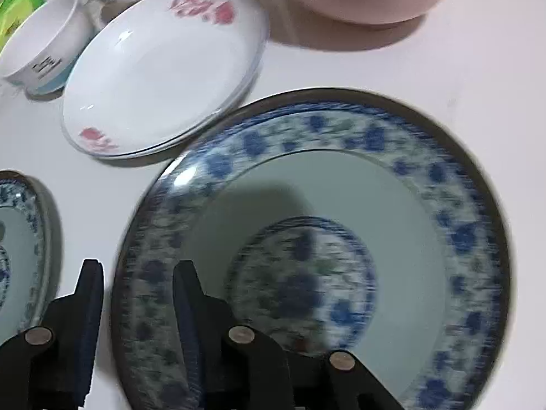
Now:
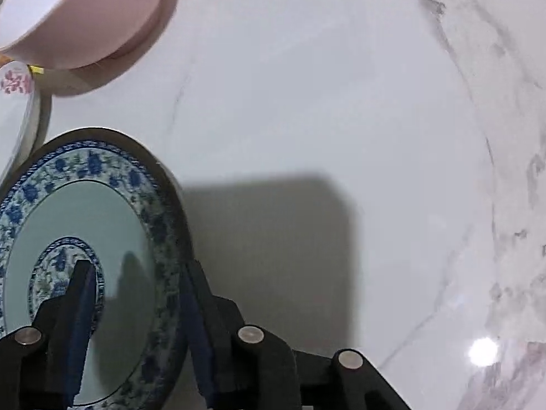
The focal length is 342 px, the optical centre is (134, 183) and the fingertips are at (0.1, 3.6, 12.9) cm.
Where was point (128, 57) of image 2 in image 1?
[376, 35]
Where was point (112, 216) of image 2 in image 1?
[391, 207]
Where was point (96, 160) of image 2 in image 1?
[379, 134]
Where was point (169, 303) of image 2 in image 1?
[467, 321]
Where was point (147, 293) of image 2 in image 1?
[434, 306]
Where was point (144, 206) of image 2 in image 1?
[444, 207]
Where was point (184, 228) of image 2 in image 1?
[503, 244]
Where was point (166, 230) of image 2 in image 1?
[476, 241]
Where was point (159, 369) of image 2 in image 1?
[450, 393]
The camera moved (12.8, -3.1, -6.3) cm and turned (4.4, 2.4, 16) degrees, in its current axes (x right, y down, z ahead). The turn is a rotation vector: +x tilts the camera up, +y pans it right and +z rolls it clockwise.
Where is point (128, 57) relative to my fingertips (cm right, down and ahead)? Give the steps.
Match in image 1: (376, 35)
Lens distortion: too large to triangulate
Depth by eye ≈ 24.4 cm
Right of the camera ≈ -0.5 cm
Down from the camera ≈ -9.4 cm
From the fingertips = (right, down, depth) − fingertips = (-0.5, -9.4, 24.4) − (0.1, 3.6, 12.9) = (-0.6, -13.0, 11.5) cm
Would closing now pinch that exact spot? no
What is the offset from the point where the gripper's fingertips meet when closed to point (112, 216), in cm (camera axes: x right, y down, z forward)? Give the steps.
Match in image 1: (391, 207)
Lens distortion: too large to triangulate
Depth by eye ≈ 19.2 cm
Right of the camera = (x − centre x) × depth ÷ focal length = (112 − 134) × 19.2 ÷ 342 = -1.2 cm
Down from the camera = (y − centre y) × depth ÷ focal length = (216 − 183) × 19.2 ÷ 342 = 1.9 cm
From the fingertips = (right, down, depth) − fingertips = (-1.2, 1.9, 19.2) − (0.1, 3.6, 12.9) = (-1.3, -1.7, 6.3) cm
Would closing now pinch that exact spot? no
